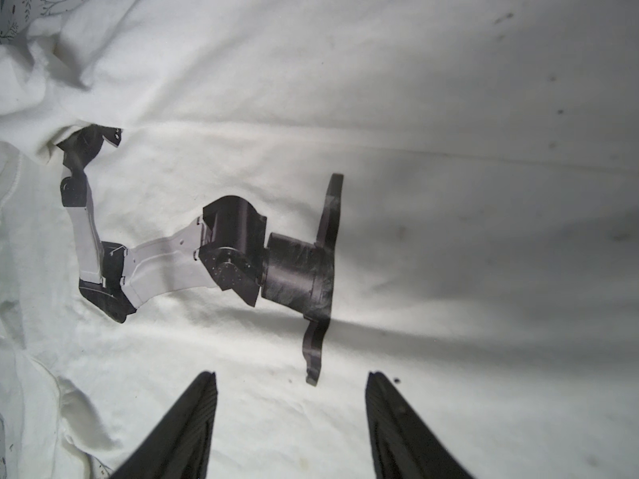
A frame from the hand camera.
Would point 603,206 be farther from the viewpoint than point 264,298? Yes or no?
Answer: No
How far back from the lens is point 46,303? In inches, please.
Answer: 9.8
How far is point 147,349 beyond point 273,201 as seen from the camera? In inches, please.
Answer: 1.8
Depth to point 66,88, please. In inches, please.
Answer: 7.7
